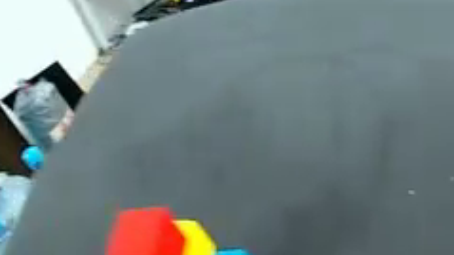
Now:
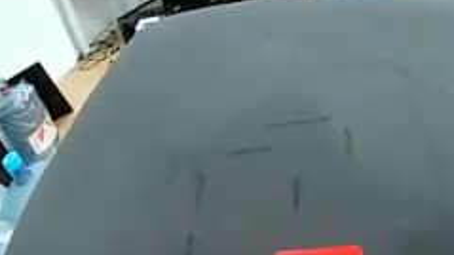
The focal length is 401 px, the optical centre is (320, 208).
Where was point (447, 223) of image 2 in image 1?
[336, 194]
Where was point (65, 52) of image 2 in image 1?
[85, 48]
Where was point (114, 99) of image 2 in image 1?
[103, 101]
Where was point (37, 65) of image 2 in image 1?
[55, 64]
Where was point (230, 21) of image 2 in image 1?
[204, 24]
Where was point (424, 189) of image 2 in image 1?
[324, 165]
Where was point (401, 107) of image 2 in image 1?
[325, 94]
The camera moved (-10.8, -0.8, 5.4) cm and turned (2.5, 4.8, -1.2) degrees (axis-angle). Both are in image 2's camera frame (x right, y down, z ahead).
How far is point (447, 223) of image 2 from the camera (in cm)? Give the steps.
Match in image 1: (336, 194)
Lens distortion: small
Without the rotation = (336, 194) rotated by (-2.5, -4.8, 1.2) degrees = (302, 211)
Shift in x = 302 - 447 = -145 px
Pixels from centre = 302 - 320 = -18 px
Depth = (focal length × move right - pixels from centre × move ahead) / shift = (401 × (-10.8) - (-18) × 5.4) / (-145) = (-4330.8 - (-97.2)) / (-145) = -4233.6 / (-145) = 29.2 cm
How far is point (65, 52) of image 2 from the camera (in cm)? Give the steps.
Match in image 1: (85, 48)
Lens distortion: too large to triangulate
Estimated depth ≈ 223.4 cm
